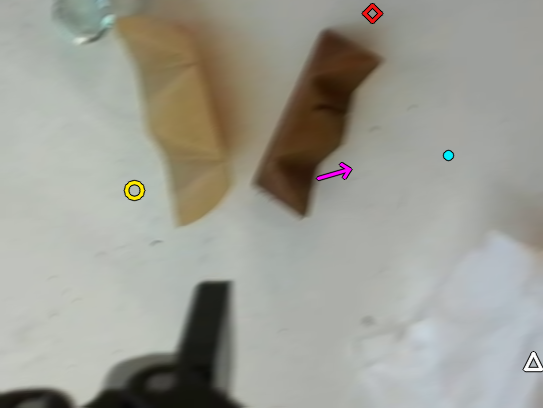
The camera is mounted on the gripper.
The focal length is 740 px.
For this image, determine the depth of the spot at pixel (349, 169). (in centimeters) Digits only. 28.5
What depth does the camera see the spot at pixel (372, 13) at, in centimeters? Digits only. 26.7
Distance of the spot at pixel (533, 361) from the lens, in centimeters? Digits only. 27.9
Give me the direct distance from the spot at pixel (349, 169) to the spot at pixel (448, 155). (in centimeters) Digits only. 3.9
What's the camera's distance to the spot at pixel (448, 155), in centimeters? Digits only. 28.5
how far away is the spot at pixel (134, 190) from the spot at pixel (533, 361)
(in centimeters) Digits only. 16.6
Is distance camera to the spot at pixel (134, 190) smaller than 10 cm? no
